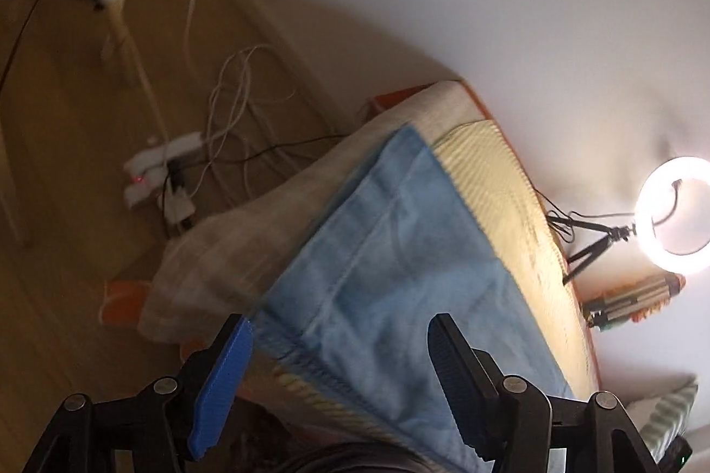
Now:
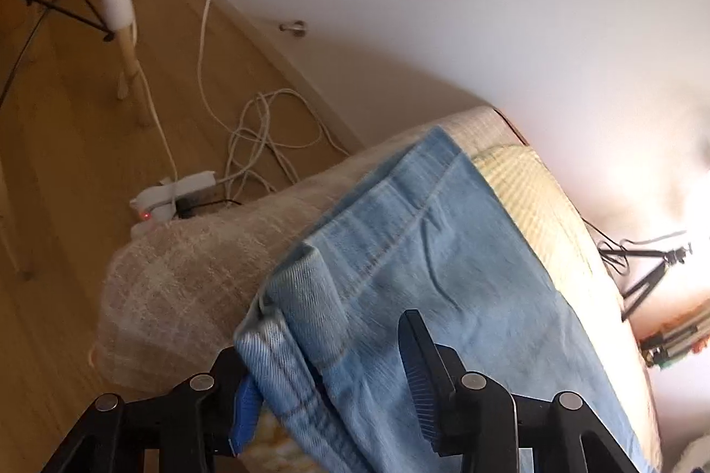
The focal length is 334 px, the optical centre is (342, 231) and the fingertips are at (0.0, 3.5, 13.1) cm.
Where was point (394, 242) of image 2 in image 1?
[373, 228]
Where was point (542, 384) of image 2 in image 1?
[478, 334]
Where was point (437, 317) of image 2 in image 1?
[400, 285]
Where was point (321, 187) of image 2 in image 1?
[319, 181]
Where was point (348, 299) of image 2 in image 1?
[341, 277]
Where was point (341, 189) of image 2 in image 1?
[335, 186]
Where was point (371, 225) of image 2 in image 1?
[358, 217]
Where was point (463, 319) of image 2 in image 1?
[418, 285]
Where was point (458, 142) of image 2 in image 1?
[425, 131]
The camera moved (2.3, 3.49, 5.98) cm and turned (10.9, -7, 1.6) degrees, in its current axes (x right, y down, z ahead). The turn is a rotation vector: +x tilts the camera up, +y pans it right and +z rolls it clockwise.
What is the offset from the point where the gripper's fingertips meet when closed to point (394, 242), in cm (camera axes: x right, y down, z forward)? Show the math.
Match in image 1: (373, 228)
Lens distortion: small
Without the rotation = (373, 228) rotated by (-10.9, 7, -1.6) degrees = (417, 291)
Parallax in y = 291 - 242 = 49 px
Pixels from centre = 291 - 231 = 60 px
Depth = (focal length * move down - pixels from centre * move ahead) / parallax = (334 * 3.49 - 60 * 5.98) / 49 = (1165.66 - 358.8) / 49 = 806.86 / 49 = 16.5 cm
Right of the camera = (x - centre x) * depth / focal length = (394 - 342) * 16.5 / 334 = 2.6 cm
Down from the camera = (y - centre y) * depth / focal length = (242 - 231) * 16.5 / 334 = 0.5 cm
From the fingertips = (right, down, depth) - fingertips = (2.6, 0.5, 16.5) - (0.0, 3.5, 13.1) = (2.6, -3.0, 3.4) cm
Between the fingers? no
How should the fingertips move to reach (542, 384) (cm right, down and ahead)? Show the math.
Match in image 1: (478, 334)
Lens distortion: too large to triangulate
Depth ≈ 17.8 cm
Right of the camera ≈ 13.5 cm
Down from the camera ≈ 10.3 cm
From the fingertips = (right, down, depth) - fingertips = (13.5, 10.3, 17.8) - (0.0, 3.5, 13.1) = (13.5, 6.8, 4.7) cm
Between the fingers? no
